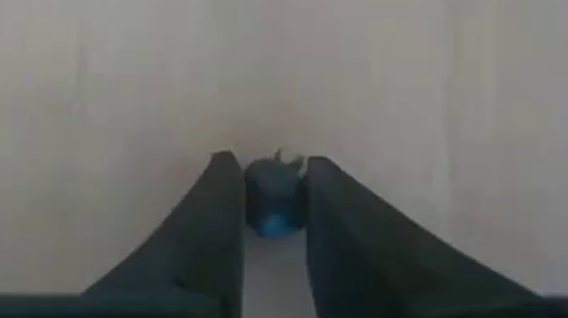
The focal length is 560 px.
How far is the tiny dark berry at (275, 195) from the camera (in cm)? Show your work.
True size ≈ 1.6 cm
Edges: (275, 154), (275, 236)
Size in the image = 236 - 154 = 82 px
Depth = focal length × true size / size in the image = 560 × 1.6 / 82 = 10.9 cm
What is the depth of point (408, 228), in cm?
7.6
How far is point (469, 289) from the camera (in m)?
0.061
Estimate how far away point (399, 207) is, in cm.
10.8
